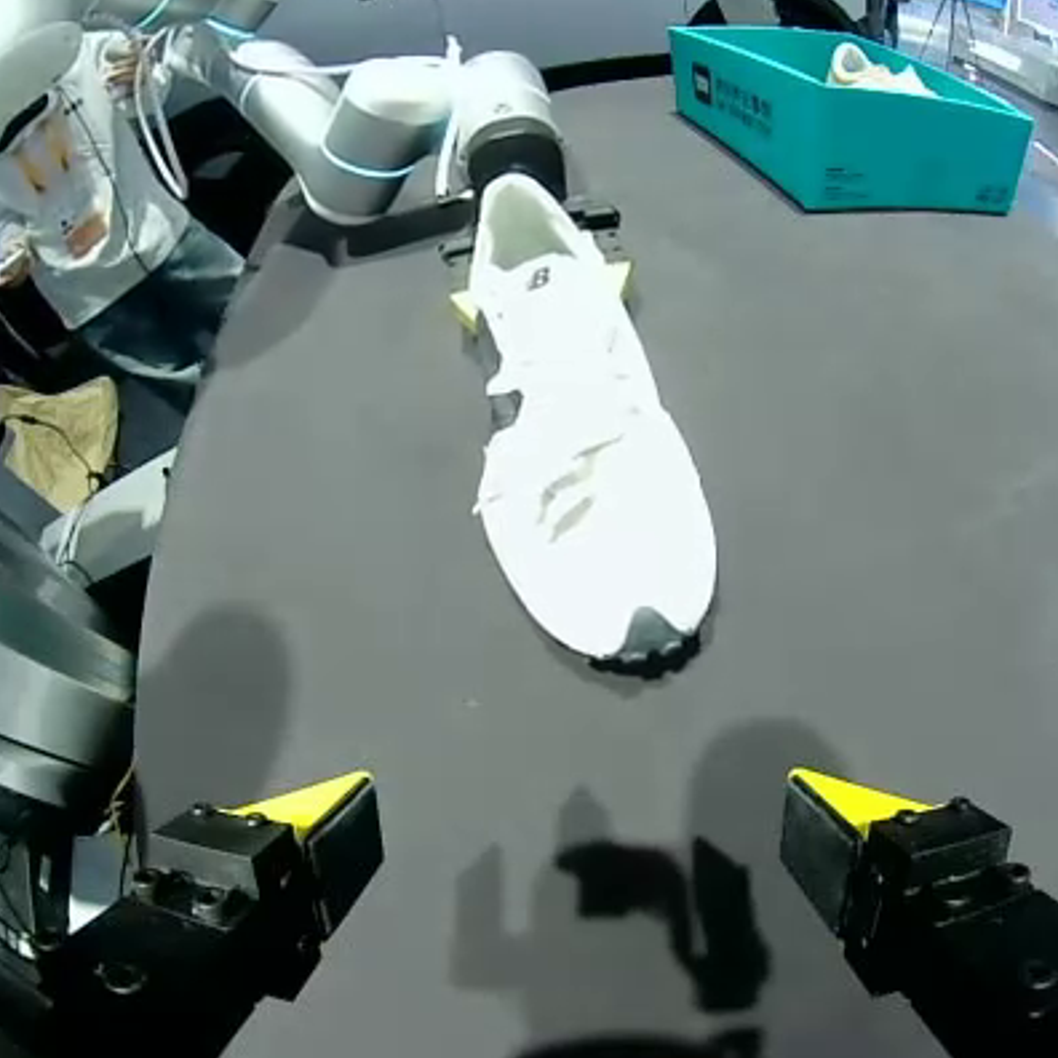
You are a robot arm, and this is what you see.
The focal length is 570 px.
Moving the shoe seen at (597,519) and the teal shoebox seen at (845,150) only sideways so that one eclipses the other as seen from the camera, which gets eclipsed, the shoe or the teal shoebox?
the teal shoebox
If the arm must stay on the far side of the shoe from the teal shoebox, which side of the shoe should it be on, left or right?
left
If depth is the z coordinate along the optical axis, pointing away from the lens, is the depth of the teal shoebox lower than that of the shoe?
no
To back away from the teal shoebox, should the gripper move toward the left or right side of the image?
left
